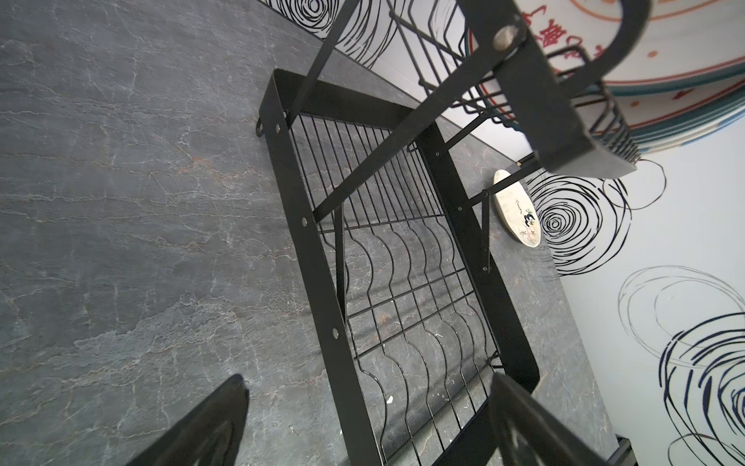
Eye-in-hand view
Input: Along the approach direction, how far is the dish rack at (420, 329) past the fingertips?
Output: About 19.9 cm.
Input: Operator check: the dish rack at (420, 329) left or right of TCP?
Output: I'm going with right.
